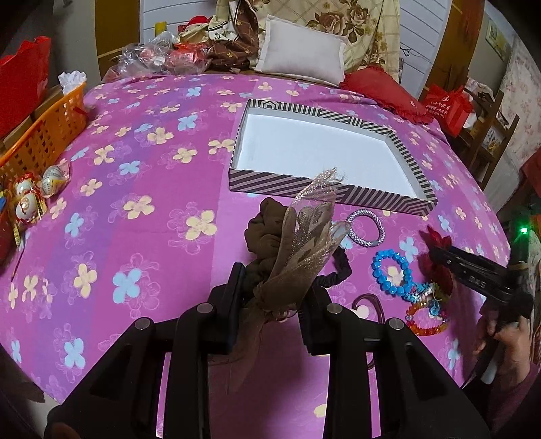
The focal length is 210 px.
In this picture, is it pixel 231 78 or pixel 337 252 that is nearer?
pixel 337 252

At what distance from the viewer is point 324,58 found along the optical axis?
71.0 cm

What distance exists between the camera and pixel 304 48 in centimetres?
69.2

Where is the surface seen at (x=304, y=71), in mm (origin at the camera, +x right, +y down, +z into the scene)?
(161, -648, 724)

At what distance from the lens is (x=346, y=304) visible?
192 millimetres

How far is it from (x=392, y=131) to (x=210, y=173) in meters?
0.403

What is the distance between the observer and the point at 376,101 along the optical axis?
615 mm

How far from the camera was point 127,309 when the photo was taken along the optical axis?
0.516 feet

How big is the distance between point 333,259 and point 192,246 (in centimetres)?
15.4

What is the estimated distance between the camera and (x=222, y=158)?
298 millimetres

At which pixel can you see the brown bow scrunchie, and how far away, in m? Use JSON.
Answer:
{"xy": [298, 250], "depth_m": 0.097}

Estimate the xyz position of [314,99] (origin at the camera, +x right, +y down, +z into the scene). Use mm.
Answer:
(122, -314, 462)

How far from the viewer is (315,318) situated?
7.4cm

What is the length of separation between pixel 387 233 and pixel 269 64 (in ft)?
2.767

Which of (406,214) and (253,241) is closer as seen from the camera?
(253,241)

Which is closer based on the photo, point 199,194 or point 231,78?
point 199,194

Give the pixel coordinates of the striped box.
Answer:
(338, 192)

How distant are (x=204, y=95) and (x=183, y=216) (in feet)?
1.257

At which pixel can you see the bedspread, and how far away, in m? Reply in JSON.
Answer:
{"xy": [135, 203], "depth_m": 0.231}

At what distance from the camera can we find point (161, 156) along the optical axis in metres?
0.286
